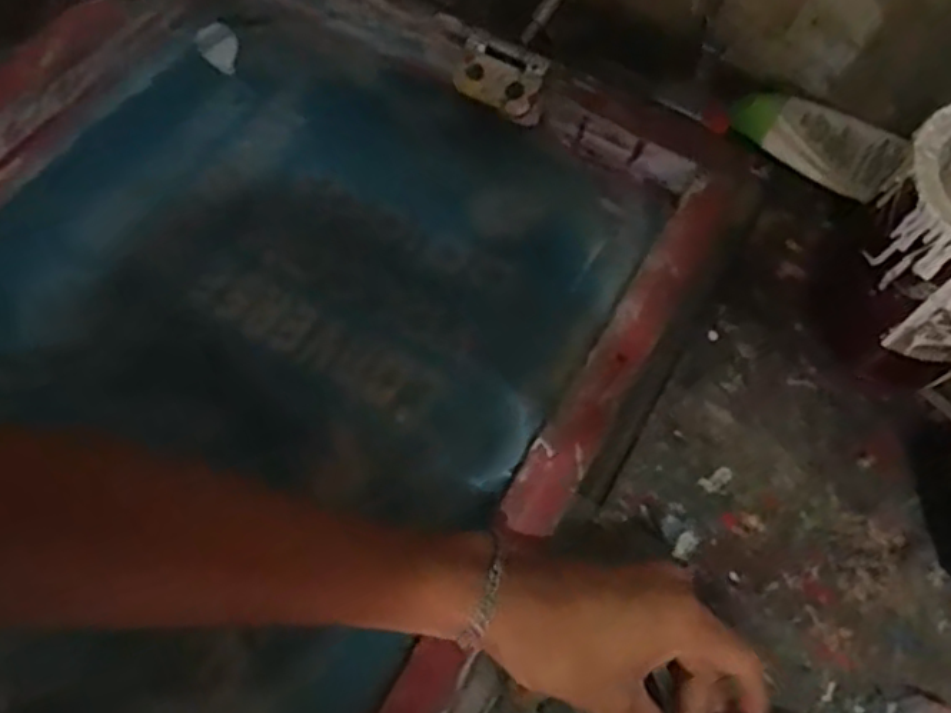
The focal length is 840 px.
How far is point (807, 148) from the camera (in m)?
0.594
